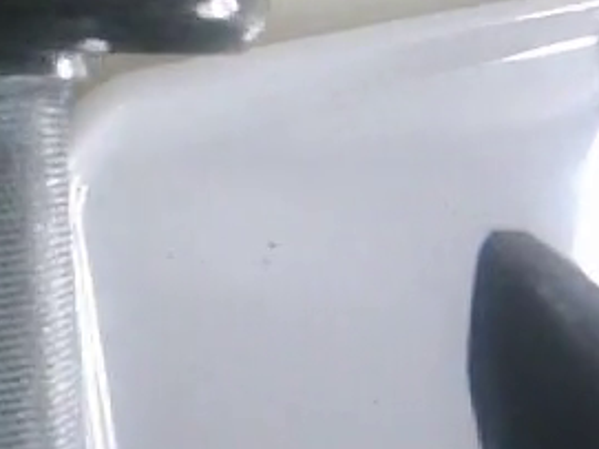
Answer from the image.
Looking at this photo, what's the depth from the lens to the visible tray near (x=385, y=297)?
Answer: approximately 27.3 centimeters
